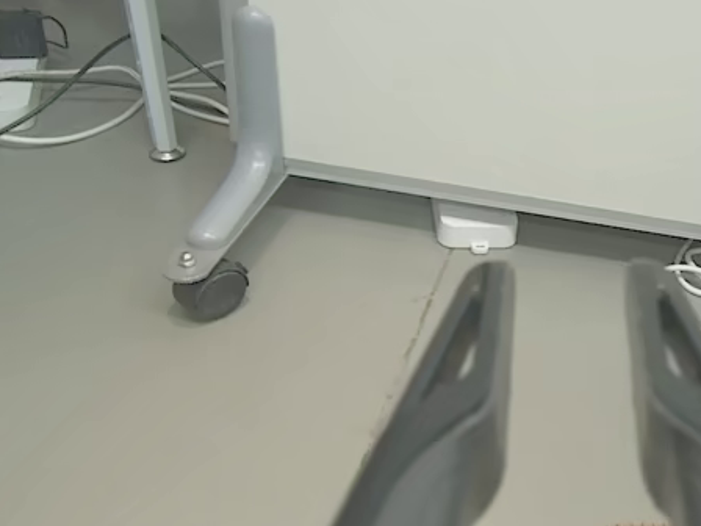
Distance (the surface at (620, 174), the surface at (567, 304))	6.0 inches
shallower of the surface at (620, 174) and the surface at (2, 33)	the surface at (620, 174)
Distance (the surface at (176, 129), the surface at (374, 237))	13.8 inches
